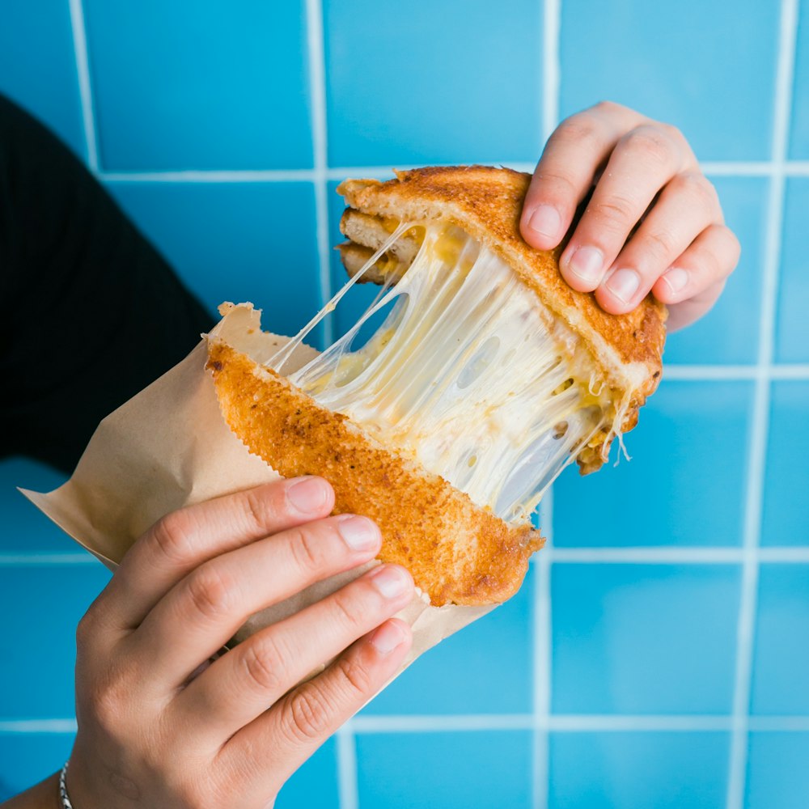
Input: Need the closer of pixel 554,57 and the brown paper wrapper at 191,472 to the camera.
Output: The brown paper wrapper at 191,472
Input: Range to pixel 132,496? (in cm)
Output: Approx. 35cm
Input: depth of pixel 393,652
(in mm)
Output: Approx. 336mm
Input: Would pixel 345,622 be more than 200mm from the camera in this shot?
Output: Yes
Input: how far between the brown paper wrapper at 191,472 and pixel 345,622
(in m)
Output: Approx. 0.06m
